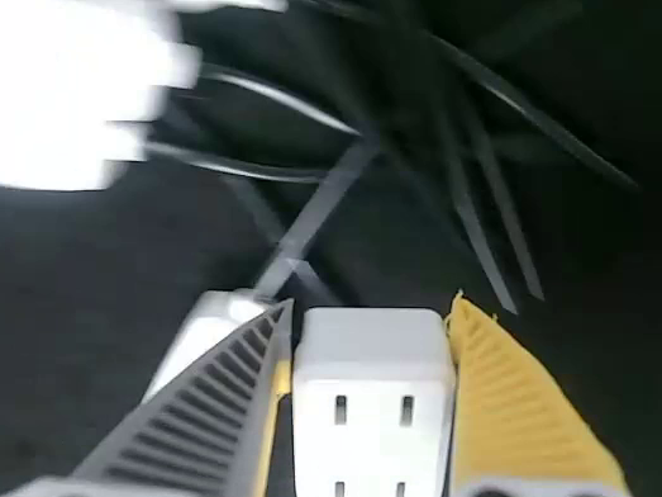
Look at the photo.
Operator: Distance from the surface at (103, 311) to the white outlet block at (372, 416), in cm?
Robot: About 12.9 cm, straight-line.
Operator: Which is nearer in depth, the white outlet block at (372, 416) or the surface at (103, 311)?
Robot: The white outlet block at (372, 416) is closer to the camera.
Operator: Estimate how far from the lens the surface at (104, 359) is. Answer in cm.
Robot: Roughly 22.0 cm.
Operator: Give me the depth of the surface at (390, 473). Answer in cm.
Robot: It's 12.5 cm away.
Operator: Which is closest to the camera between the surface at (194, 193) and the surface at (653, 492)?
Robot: Looks like the surface at (194, 193).
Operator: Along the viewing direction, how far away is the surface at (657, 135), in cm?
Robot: Roughly 17.2 cm from the viewpoint.
